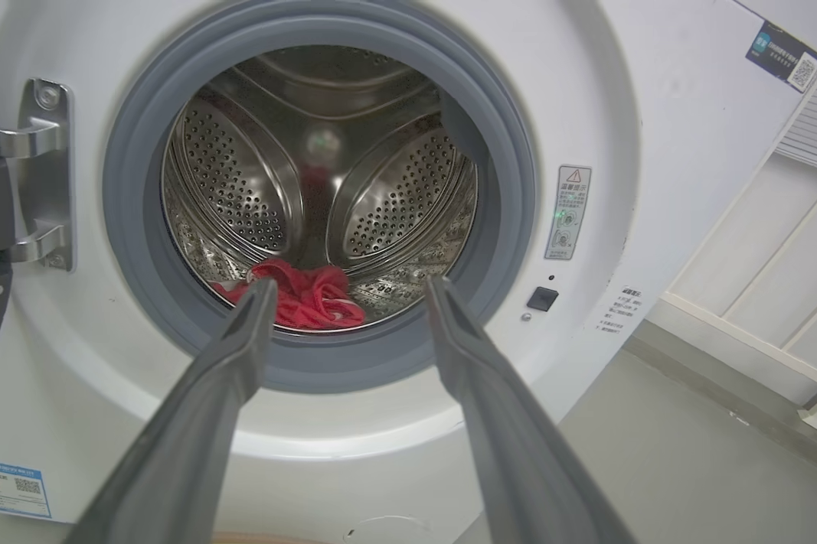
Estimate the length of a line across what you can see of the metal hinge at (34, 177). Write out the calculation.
True size ≈ 12.3 cm
Edge pixels: (32, 79), (37, 260)
Size in pixels = √((37 - 32)² + (260 - 79)²) = 181 px
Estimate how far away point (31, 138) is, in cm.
22.9
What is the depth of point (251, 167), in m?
0.662
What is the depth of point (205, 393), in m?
0.075
